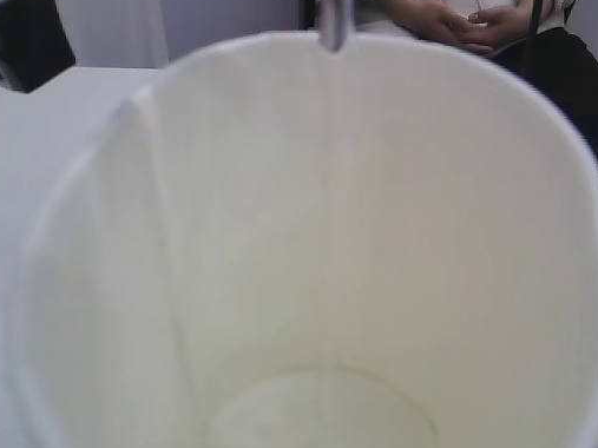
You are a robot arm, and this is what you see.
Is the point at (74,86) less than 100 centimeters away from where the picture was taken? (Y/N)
Y

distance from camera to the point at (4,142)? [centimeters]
The depth is 53.8 centimeters.

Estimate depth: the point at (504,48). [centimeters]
Roughly 121.7 centimeters.

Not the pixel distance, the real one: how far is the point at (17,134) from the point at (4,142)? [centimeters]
Somewhere around 1.5 centimeters.

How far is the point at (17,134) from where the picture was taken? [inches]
Roughly 21.6 inches from the viewpoint.

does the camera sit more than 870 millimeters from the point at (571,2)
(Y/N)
Y

